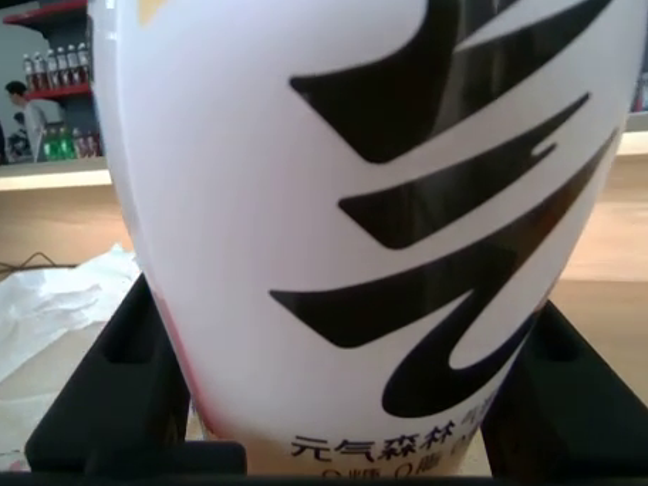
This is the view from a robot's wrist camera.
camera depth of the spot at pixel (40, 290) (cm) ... 43.0
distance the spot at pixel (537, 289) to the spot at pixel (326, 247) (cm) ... 3.3
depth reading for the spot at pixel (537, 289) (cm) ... 6.7
